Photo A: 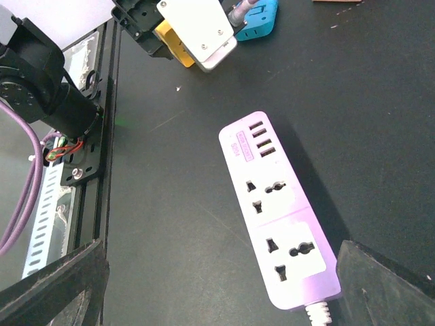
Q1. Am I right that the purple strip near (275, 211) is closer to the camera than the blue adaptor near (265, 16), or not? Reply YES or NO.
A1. YES.

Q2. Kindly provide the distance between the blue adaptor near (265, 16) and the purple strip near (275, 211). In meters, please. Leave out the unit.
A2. 0.25

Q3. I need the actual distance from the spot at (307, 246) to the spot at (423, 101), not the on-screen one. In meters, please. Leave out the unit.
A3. 0.16

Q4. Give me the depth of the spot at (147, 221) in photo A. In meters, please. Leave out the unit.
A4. 0.28

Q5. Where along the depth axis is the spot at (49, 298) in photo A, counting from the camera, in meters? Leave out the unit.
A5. 0.07

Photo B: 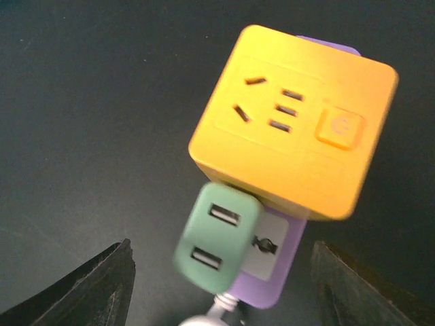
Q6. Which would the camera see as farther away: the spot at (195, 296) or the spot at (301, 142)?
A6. spot at (195, 296)

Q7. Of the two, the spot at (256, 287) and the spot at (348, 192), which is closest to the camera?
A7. spot at (348, 192)

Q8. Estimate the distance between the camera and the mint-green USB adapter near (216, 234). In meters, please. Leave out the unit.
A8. 0.10

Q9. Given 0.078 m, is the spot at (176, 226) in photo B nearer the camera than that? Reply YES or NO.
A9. NO.

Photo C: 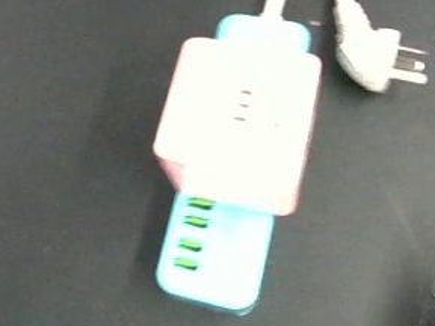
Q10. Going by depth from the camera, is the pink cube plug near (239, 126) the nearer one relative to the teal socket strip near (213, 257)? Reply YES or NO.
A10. YES.

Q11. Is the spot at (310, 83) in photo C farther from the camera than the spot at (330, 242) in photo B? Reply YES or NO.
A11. YES.

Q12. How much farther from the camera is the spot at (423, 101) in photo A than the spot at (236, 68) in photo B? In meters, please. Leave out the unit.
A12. 0.11

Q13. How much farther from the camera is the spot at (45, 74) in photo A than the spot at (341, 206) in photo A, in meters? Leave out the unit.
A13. 0.09

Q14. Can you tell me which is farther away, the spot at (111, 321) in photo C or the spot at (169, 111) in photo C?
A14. spot at (111, 321) in photo C

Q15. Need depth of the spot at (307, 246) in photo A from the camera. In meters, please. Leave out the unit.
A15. 0.18

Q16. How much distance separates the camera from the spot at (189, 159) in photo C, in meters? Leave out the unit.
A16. 0.25

